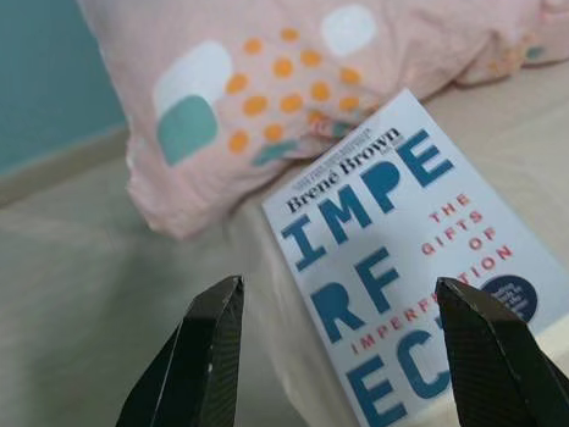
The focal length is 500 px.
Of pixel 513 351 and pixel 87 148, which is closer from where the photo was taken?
pixel 513 351

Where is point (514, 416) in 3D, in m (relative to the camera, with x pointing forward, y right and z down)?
(0.073, 0.035, 0.031)

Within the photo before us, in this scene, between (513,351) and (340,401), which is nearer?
(513,351)

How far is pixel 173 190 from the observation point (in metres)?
0.368

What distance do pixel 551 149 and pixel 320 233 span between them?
0.195 metres

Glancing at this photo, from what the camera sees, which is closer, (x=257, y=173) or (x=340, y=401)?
(x=340, y=401)

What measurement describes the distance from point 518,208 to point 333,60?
0.564 feet

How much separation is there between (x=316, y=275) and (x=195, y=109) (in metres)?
0.146

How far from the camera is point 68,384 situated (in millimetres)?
822

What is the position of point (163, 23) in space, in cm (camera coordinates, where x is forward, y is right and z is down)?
(38.6, -9.2, -14.4)

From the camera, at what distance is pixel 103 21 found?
1.503 feet

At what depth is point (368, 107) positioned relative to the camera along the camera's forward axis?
1.233ft

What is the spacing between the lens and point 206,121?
1.174ft

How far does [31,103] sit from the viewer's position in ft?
2.795

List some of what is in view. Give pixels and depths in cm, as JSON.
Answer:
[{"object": "book", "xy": [415, 250], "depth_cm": 31.7}]

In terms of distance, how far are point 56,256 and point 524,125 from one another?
811 mm

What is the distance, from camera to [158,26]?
388 millimetres

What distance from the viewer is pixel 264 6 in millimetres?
365
